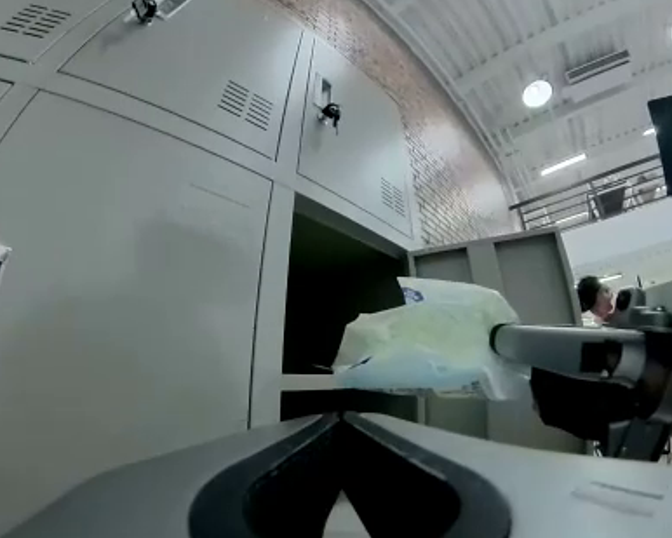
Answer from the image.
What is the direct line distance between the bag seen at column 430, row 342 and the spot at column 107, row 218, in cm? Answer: ~27 cm
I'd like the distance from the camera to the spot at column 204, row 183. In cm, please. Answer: ~23 cm
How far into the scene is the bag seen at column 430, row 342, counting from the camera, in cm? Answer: ~18 cm
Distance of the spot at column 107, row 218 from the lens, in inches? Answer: ~7 in
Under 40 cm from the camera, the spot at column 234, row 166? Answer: yes
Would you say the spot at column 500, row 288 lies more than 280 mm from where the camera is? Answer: yes
